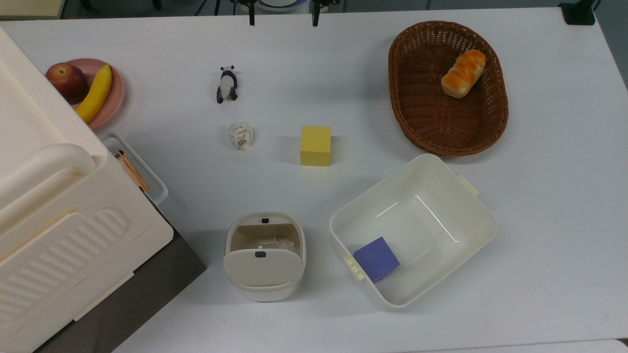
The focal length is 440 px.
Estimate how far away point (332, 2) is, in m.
0.607
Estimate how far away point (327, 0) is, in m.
0.612
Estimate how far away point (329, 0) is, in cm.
60.6
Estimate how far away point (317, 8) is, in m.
0.618
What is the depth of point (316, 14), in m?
0.629
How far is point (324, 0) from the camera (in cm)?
61.1
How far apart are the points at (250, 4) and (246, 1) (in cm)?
0.7
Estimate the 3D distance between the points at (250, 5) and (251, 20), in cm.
2.8
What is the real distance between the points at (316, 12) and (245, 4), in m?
0.102
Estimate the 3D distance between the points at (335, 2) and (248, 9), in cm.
12.3
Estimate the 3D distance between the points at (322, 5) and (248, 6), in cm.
10.3
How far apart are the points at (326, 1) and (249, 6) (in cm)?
10.7
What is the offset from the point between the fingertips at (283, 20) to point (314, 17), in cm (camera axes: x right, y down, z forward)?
4.6, 0.2, -1.5
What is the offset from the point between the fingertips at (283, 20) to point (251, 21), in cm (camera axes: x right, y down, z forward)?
-4.5, 0.7, -1.6
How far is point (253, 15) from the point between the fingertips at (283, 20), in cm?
4.9
